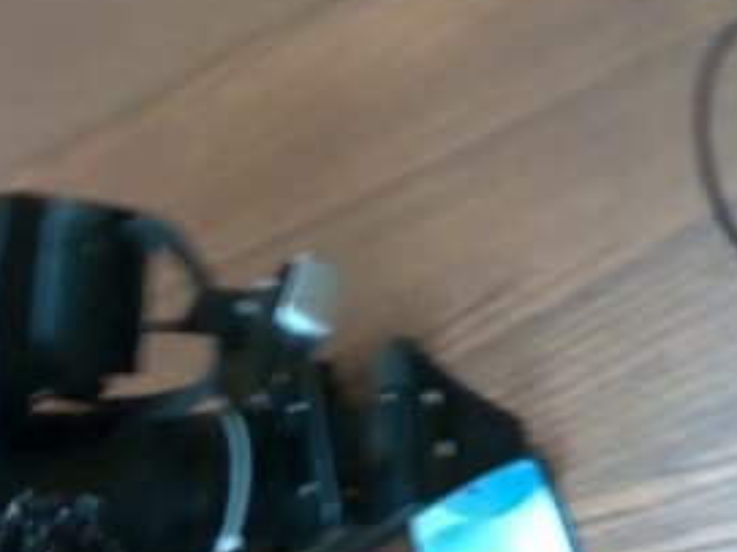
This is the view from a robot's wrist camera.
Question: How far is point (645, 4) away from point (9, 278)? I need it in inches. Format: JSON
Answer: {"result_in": 14.1}

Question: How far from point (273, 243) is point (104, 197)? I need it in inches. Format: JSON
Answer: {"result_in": 6.5}

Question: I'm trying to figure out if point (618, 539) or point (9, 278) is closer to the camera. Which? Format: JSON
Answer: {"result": "point (9, 278)"}

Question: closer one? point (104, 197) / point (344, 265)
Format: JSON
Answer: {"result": "point (344, 265)"}

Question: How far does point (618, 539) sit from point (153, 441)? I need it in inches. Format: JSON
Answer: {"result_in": 8.2}

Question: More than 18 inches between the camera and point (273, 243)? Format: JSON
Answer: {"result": true}

